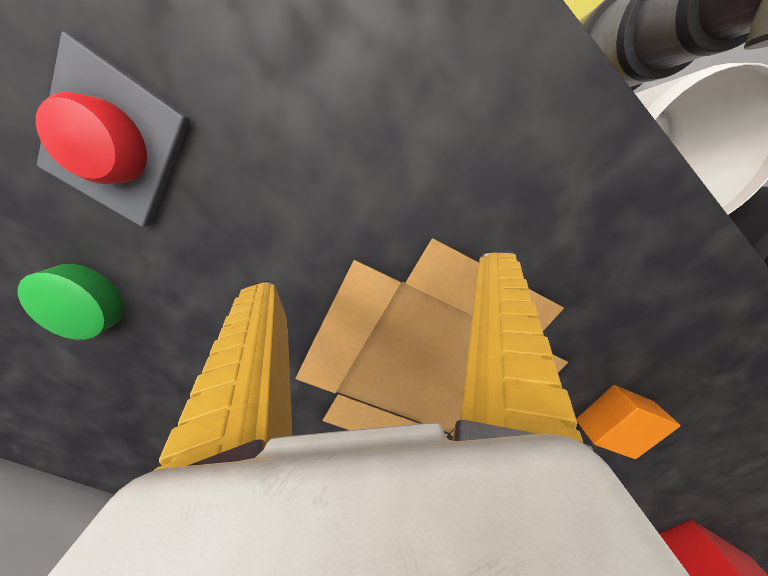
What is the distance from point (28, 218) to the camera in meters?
0.233

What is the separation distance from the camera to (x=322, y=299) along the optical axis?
0.881ft

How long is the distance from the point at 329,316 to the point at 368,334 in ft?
0.145

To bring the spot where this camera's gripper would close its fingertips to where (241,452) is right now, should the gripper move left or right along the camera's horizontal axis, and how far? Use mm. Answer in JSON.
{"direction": "left", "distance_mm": 27}

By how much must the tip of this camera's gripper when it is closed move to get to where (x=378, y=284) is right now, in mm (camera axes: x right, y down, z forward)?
(-2, -3, 87)

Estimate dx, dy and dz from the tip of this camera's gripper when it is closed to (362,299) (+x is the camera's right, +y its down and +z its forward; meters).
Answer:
(-0.017, 0.012, 0.094)

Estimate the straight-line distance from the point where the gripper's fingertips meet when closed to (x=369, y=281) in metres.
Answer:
0.086

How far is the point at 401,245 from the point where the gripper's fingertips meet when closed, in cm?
8.8

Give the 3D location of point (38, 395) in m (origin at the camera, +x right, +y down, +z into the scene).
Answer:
(-0.412, 0.128, 0.322)

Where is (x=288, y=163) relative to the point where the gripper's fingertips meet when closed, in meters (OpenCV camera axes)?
(-0.073, -0.099, 0.048)

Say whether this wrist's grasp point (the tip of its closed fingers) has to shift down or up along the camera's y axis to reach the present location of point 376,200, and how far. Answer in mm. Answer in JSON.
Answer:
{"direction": "up", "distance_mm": 73}

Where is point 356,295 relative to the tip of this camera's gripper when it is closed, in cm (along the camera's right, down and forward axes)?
(-2.3, 0.8, 9.2)

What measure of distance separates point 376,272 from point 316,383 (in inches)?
6.03

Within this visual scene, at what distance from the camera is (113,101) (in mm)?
190

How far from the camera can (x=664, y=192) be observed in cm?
22.7

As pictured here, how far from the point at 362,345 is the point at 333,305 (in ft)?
0.181

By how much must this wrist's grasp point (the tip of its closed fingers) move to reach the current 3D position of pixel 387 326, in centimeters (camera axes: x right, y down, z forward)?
(0.7, 4.0, 11.1)

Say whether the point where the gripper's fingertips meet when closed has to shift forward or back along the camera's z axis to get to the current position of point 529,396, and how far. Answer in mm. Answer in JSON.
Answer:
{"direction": "back", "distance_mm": 105}

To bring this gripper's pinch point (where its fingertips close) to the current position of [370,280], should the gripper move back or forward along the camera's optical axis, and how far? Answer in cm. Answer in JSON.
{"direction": "forward", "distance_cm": 8.5}

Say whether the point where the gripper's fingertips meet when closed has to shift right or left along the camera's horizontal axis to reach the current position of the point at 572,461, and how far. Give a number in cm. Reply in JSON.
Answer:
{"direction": "right", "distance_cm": 3.2}
